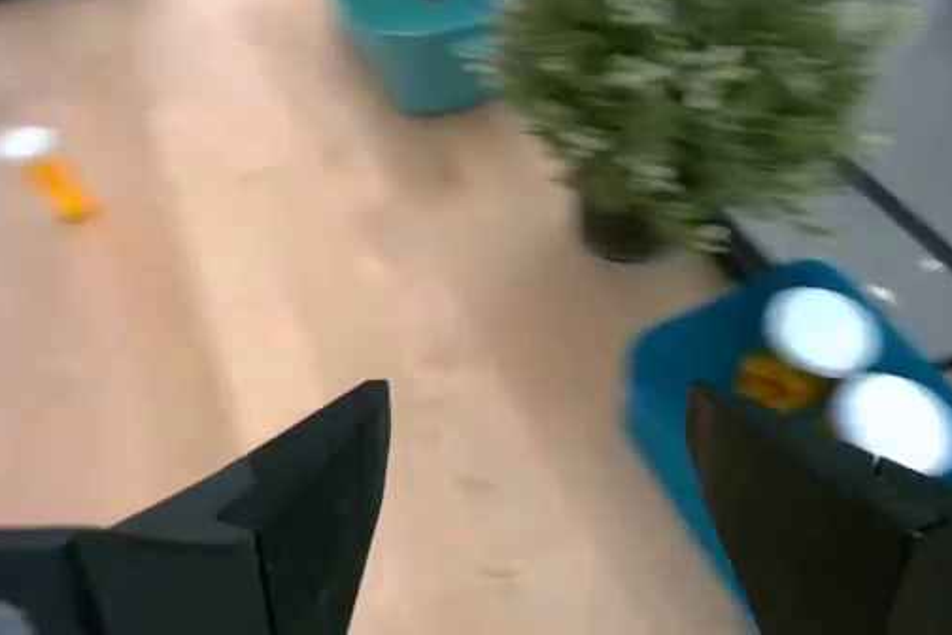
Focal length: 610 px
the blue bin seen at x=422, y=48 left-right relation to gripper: left
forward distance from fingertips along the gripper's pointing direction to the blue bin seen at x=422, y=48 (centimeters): 33.3
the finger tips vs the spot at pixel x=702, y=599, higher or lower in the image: higher
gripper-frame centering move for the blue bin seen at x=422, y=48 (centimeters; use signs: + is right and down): (-4.7, -6.8)
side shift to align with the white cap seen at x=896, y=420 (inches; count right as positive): 6.6
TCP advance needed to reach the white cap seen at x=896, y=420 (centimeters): 12.9
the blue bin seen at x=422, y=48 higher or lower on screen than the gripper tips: higher
